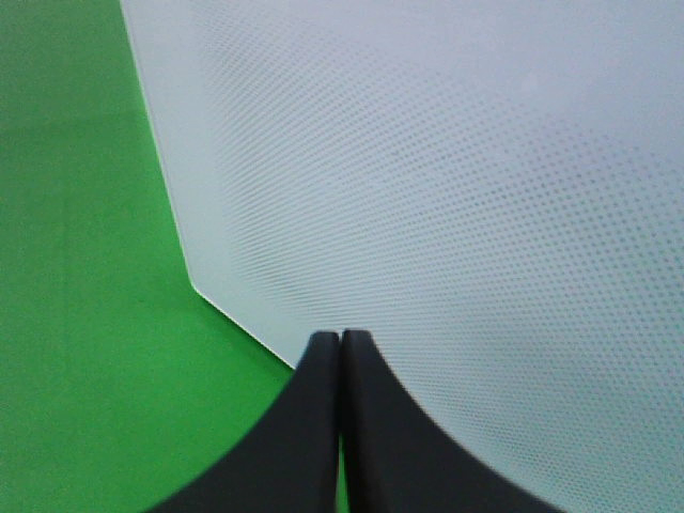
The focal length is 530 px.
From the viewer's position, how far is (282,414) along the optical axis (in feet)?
0.27

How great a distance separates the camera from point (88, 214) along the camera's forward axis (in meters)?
0.42

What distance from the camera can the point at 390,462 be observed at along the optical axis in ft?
0.23

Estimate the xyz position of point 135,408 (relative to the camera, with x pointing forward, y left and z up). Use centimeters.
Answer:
(29.8, 11.5, -9.8)

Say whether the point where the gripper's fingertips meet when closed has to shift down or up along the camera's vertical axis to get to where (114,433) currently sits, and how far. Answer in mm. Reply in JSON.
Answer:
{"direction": "down", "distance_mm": 77}

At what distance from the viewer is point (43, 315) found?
34.7 cm

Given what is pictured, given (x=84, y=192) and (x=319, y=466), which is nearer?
(x=319, y=466)

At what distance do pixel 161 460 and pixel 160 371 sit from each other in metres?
0.05

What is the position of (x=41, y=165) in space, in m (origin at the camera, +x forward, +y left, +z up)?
(0.469, 0.263, 0.060)

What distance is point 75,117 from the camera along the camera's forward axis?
52.6 centimetres

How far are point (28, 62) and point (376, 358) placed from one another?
0.67 meters

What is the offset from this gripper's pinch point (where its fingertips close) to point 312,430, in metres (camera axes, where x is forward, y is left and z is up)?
(-0.043, 0.004, 0.003)

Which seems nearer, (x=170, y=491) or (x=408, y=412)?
(x=408, y=412)

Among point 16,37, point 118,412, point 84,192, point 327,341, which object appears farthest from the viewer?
point 16,37

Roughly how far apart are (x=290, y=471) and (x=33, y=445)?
0.28 m

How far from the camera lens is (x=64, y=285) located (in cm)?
36.6

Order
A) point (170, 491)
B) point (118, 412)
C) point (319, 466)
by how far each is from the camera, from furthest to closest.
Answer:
1. point (118, 412)
2. point (170, 491)
3. point (319, 466)

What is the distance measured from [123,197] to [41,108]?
19.1 centimetres

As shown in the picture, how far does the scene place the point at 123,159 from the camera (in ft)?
1.55

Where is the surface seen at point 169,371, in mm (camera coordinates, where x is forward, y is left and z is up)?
(314, 101, -82)

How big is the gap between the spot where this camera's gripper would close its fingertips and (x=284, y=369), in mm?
205

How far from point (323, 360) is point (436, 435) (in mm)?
31

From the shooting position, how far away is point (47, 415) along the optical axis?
29.7cm

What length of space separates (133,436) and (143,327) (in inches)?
2.85

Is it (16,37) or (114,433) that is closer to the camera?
(114,433)

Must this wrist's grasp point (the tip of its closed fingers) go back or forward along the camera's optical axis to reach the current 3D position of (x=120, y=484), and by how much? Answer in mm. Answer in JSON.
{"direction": "forward", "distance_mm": 147}

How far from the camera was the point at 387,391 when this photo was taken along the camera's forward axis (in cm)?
9.0
